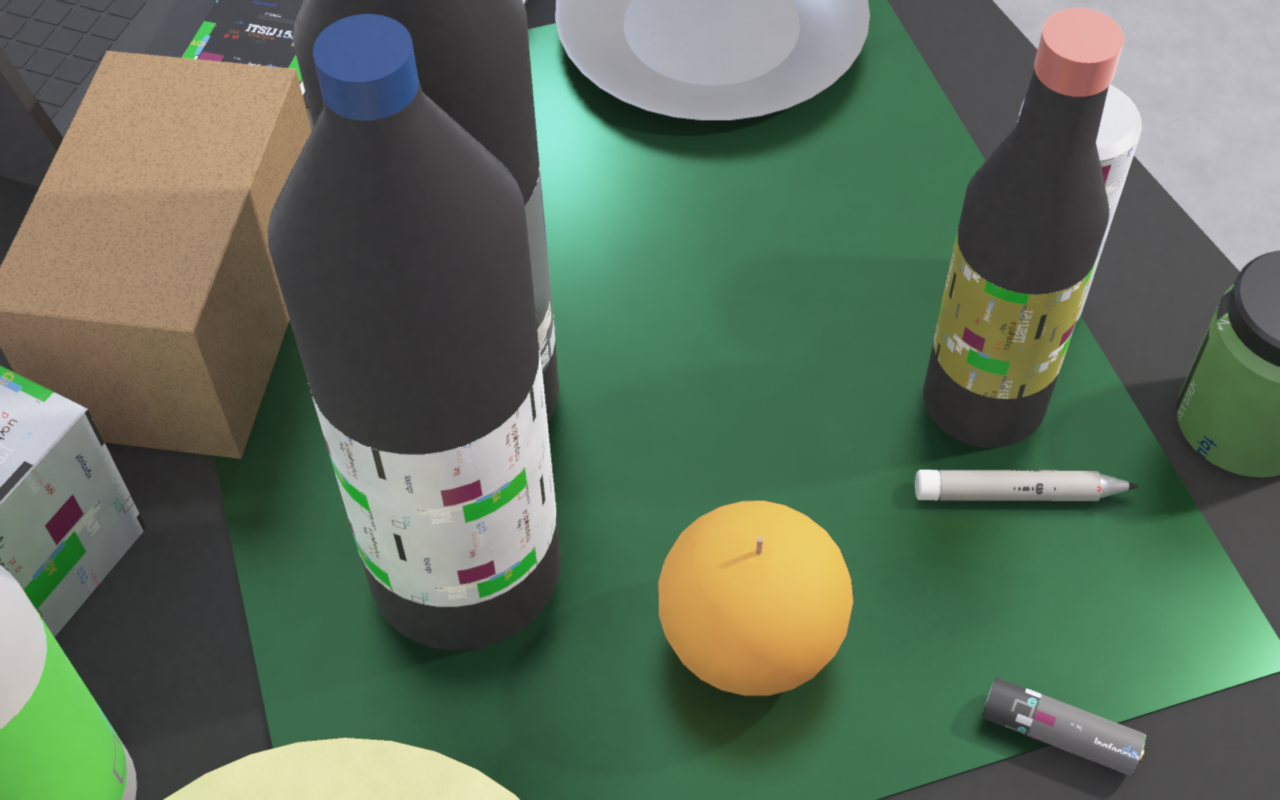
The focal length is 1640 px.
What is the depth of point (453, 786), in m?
0.670
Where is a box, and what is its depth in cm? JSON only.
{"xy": [159, 252], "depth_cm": 73.0}
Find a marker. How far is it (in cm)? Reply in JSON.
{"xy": [1017, 485], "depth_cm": 75.5}
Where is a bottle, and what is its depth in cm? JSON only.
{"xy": [420, 345], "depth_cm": 54.6}
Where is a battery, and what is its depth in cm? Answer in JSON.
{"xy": [1064, 726], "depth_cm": 68.0}
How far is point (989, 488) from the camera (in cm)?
75.5
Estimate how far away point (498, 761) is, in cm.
69.3
